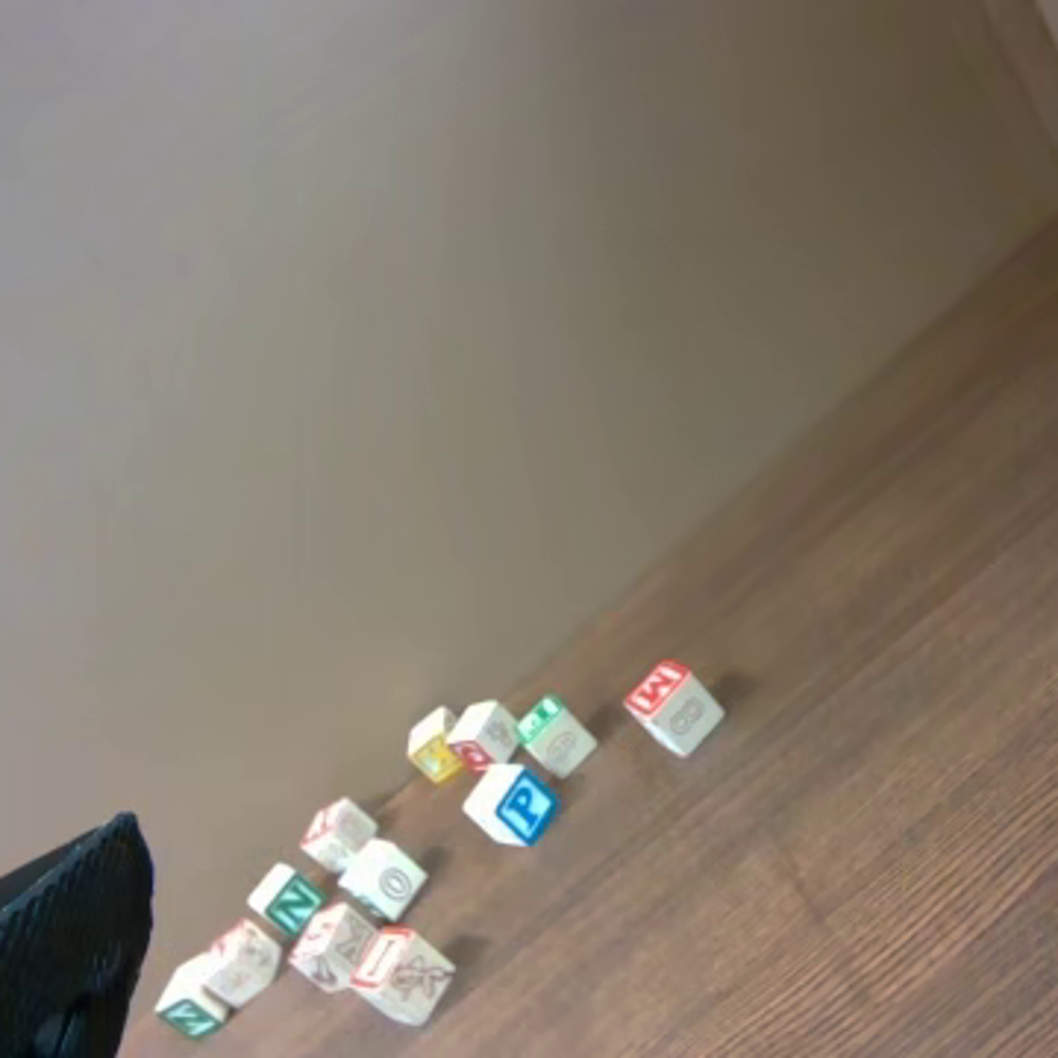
Let's figure out how wide the blue-lettered cube at (512,803) is. Measure in millimeters.
Roughly 41 mm.
What distance is the blue-lettered cube at (512,803) from the camera at, in millimeters?
Roughly 489 mm.
